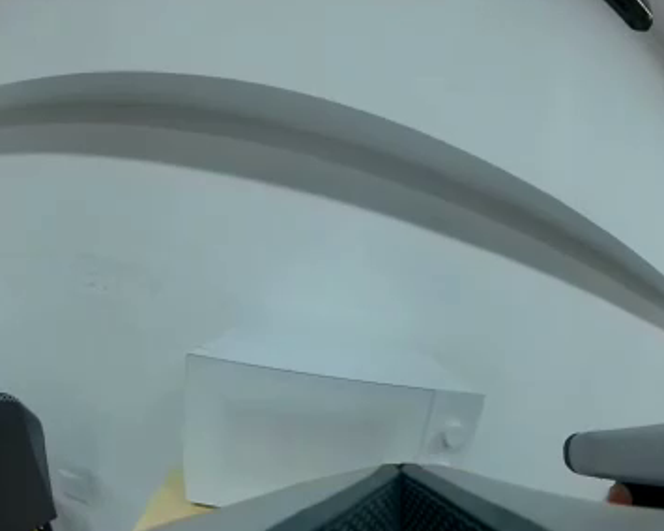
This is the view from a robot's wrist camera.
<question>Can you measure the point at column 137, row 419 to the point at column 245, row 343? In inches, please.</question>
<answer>~18.8 inches</answer>
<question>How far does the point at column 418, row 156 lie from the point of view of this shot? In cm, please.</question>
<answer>It's about 71.0 centimetres away.</answer>
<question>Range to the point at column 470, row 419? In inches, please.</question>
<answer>Estimated at 14.5 inches.</answer>
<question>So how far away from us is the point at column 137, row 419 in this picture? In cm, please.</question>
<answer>It's roughly 62.8 centimetres from the lens.</answer>
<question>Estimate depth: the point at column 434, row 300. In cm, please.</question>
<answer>Estimated at 72.8 centimetres.</answer>
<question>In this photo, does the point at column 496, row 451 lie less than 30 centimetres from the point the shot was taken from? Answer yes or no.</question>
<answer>No.</answer>
